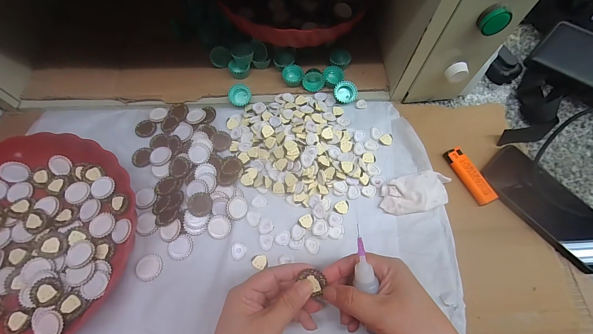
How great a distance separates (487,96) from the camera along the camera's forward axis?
41.7 centimetres

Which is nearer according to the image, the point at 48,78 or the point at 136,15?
the point at 48,78

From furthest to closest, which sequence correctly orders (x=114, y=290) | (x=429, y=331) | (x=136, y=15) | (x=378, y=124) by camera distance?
(x=136, y=15) → (x=378, y=124) → (x=114, y=290) → (x=429, y=331)

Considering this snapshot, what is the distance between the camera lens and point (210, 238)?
0.31m

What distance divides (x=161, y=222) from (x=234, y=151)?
0.411ft

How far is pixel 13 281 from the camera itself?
27.5cm

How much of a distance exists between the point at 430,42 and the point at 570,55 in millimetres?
288

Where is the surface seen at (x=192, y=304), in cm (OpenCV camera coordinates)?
(-11.3, 14.9, 27.8)

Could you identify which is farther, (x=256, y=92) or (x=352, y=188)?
(x=256, y=92)

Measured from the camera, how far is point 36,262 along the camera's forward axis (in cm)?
28.0

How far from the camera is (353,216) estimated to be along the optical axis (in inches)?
12.44

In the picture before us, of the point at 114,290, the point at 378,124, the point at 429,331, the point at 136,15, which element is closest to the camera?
the point at 429,331

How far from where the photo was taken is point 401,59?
34.9 centimetres

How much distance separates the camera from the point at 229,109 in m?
0.38

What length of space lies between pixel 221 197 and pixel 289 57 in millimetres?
241

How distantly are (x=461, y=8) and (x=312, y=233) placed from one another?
29.1 centimetres

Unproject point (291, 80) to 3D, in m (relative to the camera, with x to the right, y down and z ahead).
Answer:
(-0.008, -0.131, 0.388)

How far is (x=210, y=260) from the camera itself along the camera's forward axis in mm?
296

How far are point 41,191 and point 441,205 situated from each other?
1.647 ft

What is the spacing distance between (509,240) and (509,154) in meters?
0.12

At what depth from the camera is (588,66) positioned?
15.49 inches

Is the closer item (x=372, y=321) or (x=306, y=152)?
(x=372, y=321)

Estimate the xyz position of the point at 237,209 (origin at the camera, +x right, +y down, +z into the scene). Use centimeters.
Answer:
(-7.2, 5.1, 31.1)
